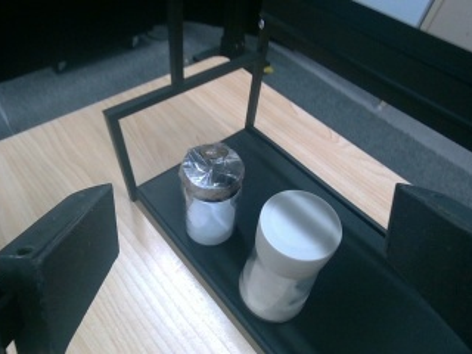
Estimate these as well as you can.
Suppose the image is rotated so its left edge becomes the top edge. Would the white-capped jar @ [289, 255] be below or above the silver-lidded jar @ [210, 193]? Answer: Below.
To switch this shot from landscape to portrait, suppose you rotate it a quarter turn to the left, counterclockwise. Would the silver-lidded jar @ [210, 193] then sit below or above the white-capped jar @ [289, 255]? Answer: Below.
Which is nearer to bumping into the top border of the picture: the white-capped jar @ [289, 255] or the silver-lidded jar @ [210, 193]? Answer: The silver-lidded jar.
